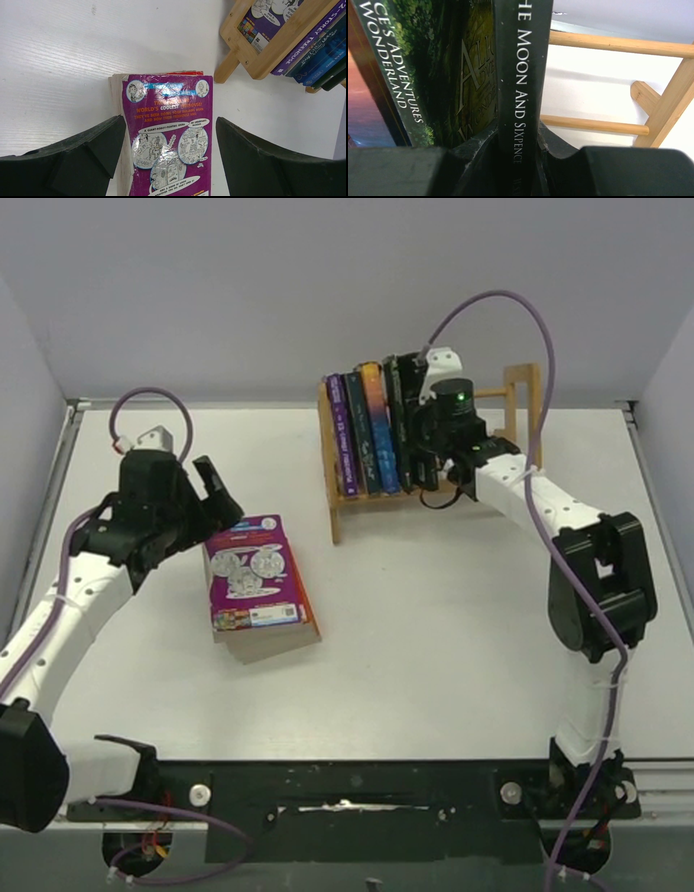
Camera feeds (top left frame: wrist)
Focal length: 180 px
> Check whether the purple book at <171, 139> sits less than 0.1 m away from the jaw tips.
yes
